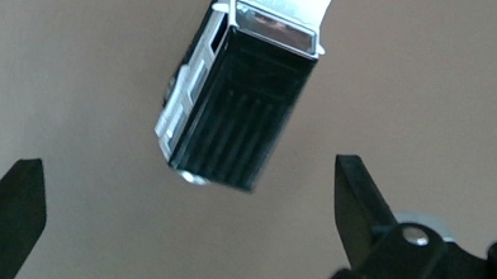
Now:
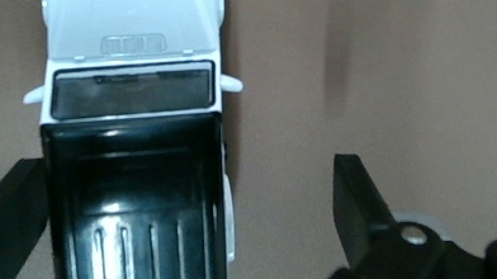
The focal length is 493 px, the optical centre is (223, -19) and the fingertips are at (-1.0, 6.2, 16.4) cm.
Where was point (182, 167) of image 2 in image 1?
[286, 79]
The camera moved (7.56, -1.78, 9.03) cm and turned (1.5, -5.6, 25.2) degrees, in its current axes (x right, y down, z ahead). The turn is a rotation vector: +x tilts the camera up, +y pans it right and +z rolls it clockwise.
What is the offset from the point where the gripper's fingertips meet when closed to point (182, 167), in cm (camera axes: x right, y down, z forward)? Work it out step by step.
Match in image 1: (286, 79)
Lens distortion: small
With the camera's turn undone = (286, 79) rotated by (-1.5, 5.6, -25.2) degrees = (374, 47)
Disparity in x = 374 − 182 = 192 px
Pixels from centre = 374 − 223 = 151 px
Depth = (focal length × move right − pixels from centre × move ahead) / disparity = (493 × 7.56 − 151 × 9.03) / 192 = (3727.08 − 1363.53) / 192 = 2363.55 / 192 = 12.3 cm
Right of the camera = (x − centre x) × depth / focal length = (182 − 223) × 12.3 / 493 = -1.0 cm
Down from the camera = (y − centre y) × depth / focal length = (167 − (-19)) × 12.3 / 493 = 4.6 cm
Offset = (right, down, depth) − fingertips = (-1.0, 4.6, 12.3) − (-1.0, 6.2, 16.4) = (0.0, -1.6, -4.1) cm
Between the fingers? no
